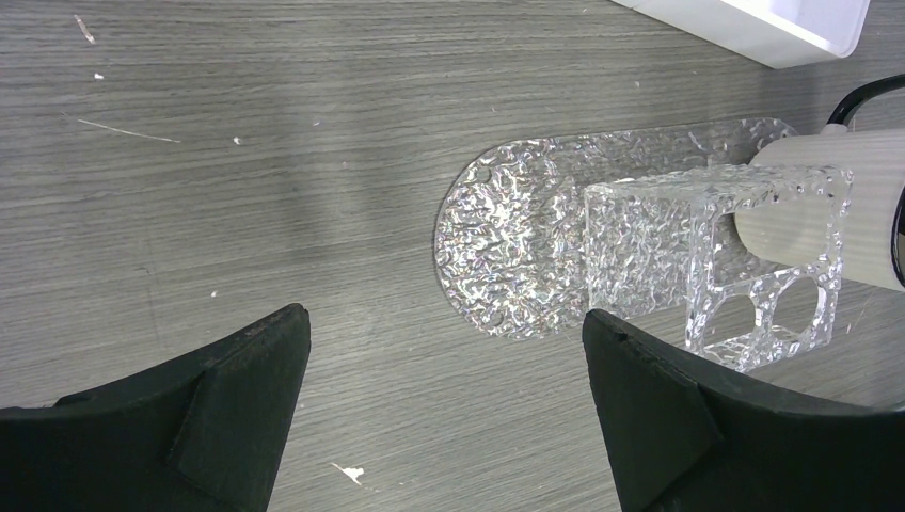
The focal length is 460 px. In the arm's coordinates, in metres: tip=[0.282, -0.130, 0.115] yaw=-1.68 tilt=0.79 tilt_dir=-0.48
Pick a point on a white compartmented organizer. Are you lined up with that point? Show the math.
White compartmented organizer: at (787, 32)
Spot straight below the gripper: (380, 264)
Gap right in the image ≈ 0.222 m
Gap up in the image ≈ 0.127 m
Image right, in the arm's axes = (cos(yaw), sin(yaw)) = (cos(-1.68), sin(-1.68)) = (-0.109, -0.994)
Image up, in the arm's axes = (-sin(yaw), cos(yaw)) = (0.994, -0.109)
Move = gap right × image right + gap up × image up = 0.222 × (-0.109, -0.994) + 0.127 × (0.994, -0.109) = (0.102, -0.235) m
New position = tip + move = (0.282, -0.130) + (0.102, -0.235) = (0.384, -0.365) m
Distance to move = √(0.102² + (-0.235)²) = 0.256 m
Lined up (within 0.02 m)? 0.256 ≥ 0.02, so no
